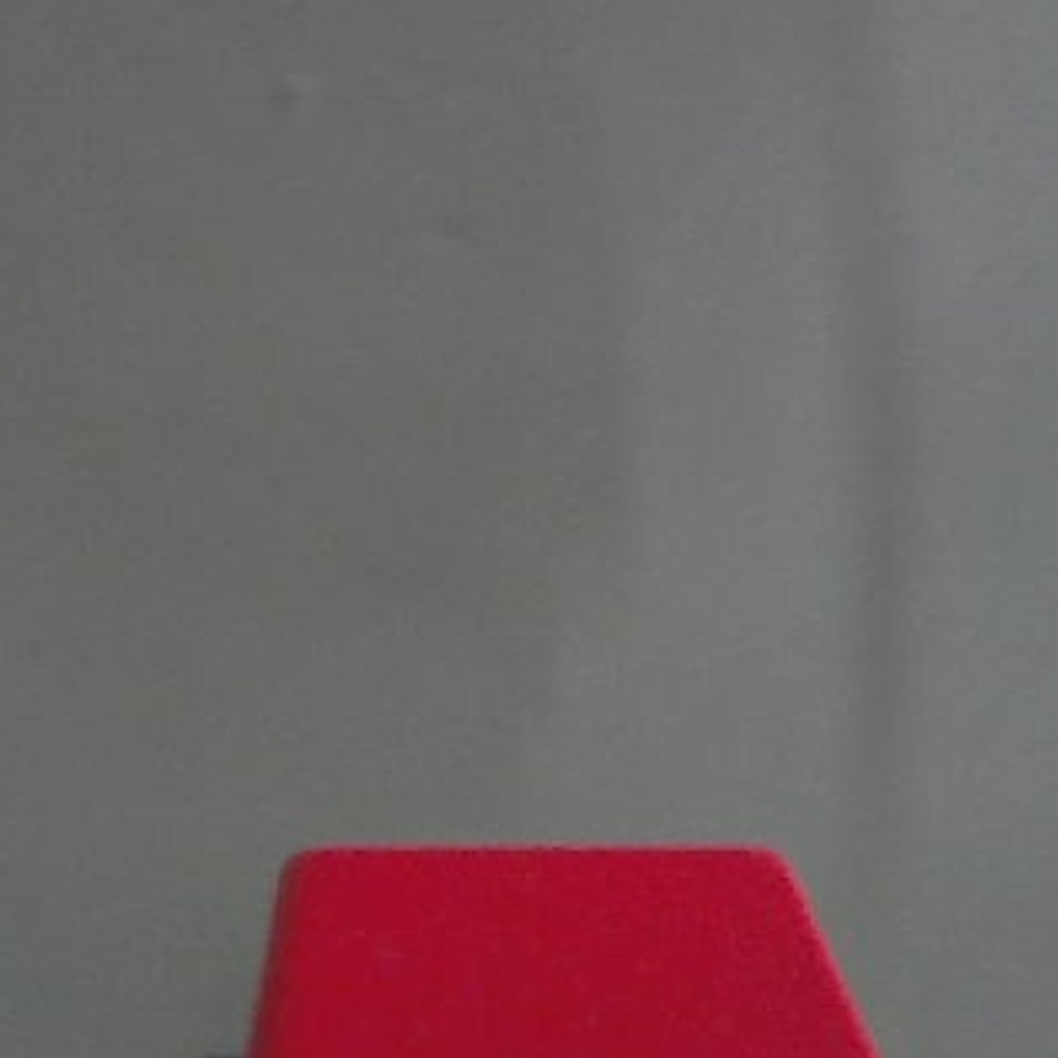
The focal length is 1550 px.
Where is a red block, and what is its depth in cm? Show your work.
Location: (440, 982)
Edge pixels: (266, 984), (842, 984)
Apparent size = 842 - 266 = 576 px
Real size ≈ 4.8 cm
Distance from the camera = focal length * real size / apparent size = 1550 * 4.8 / 576 = 12.9 cm
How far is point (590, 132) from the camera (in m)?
0.214
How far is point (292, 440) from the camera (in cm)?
22.0
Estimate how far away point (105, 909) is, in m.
0.226
